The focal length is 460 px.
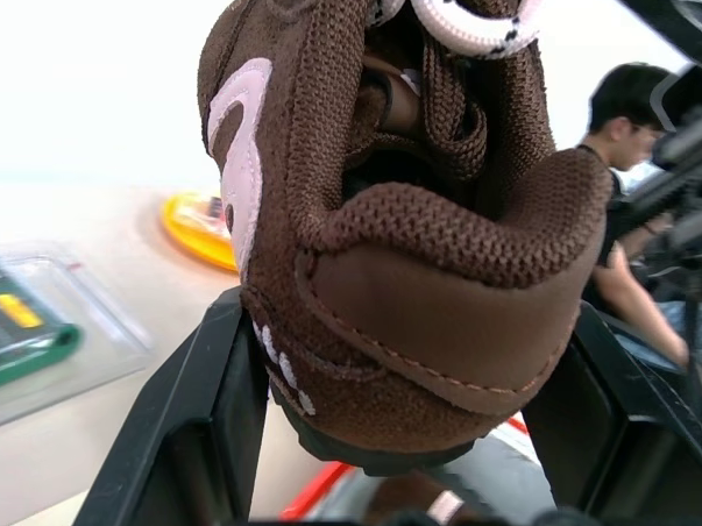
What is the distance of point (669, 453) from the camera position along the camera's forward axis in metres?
0.060

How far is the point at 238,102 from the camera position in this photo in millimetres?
82

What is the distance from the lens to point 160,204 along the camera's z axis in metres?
0.556

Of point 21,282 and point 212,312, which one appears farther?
point 21,282

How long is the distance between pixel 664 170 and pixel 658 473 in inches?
4.31

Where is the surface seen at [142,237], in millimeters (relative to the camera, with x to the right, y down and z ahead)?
(-220, -26, 480)

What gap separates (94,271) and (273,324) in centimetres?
39.1

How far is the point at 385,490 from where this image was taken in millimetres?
253

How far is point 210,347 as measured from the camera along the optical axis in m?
0.073

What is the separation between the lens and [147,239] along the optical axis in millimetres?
482

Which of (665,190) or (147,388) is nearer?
(147,388)

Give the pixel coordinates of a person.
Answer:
[625,163]

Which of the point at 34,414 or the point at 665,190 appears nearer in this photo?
the point at 665,190

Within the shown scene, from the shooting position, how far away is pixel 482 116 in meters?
0.075

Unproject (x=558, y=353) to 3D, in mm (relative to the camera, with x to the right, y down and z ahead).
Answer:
(31, 14, 68)

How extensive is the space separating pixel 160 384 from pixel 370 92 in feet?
0.182

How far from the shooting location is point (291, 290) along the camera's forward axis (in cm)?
6.4

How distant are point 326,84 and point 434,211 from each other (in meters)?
0.025
